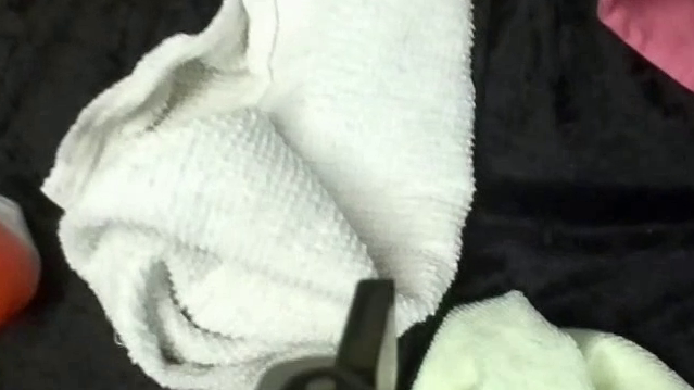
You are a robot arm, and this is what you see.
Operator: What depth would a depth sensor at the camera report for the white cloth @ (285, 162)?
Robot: around 32.0 cm
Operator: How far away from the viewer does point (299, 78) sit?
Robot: around 35.3 cm
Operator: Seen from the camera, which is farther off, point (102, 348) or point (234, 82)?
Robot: point (102, 348)
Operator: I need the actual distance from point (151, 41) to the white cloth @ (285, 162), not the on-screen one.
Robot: around 13.0 cm
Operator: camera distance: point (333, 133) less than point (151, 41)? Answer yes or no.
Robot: yes
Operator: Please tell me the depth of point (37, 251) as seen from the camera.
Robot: around 44.8 cm
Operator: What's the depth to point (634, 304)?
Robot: around 35.7 cm
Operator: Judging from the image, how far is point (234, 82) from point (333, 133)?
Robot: around 6.8 cm
